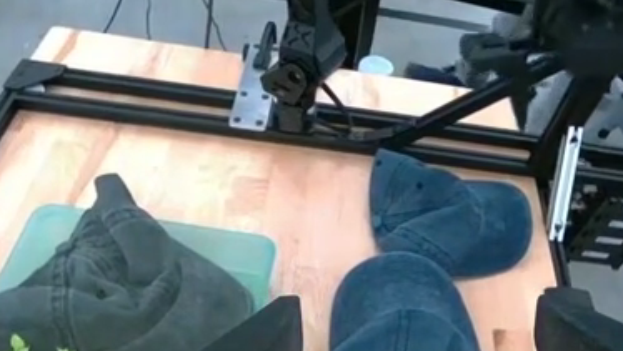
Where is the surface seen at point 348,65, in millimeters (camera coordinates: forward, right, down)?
(1082, 76, -214)

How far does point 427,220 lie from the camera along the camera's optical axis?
633 millimetres

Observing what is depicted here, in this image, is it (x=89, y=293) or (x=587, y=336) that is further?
(x=89, y=293)

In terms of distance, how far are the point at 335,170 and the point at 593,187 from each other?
15.57 inches

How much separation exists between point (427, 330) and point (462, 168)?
338 mm

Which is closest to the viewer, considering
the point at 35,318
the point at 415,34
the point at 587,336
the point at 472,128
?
the point at 587,336

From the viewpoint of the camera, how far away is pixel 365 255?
66.1cm

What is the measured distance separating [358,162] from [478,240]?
21.0 centimetres

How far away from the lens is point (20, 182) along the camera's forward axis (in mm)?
687

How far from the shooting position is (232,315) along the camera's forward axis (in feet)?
1.728

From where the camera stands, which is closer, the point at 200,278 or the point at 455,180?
the point at 200,278

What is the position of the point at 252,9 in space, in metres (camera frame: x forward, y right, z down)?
(2.615, -0.267, -0.769)

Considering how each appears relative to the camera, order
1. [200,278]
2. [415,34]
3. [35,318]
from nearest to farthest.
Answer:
[35,318] < [200,278] < [415,34]

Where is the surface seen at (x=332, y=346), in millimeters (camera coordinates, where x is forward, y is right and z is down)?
(510, 20, 166)

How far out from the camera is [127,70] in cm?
83.9

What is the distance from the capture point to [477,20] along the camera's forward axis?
106.45 inches

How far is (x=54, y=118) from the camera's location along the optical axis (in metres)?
0.761

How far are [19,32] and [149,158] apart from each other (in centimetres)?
192.3

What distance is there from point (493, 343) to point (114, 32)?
220.2cm

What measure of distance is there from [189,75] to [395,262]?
45.3cm

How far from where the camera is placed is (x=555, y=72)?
1.583 ft

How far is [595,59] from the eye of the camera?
0.463 metres

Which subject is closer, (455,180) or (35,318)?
(35,318)
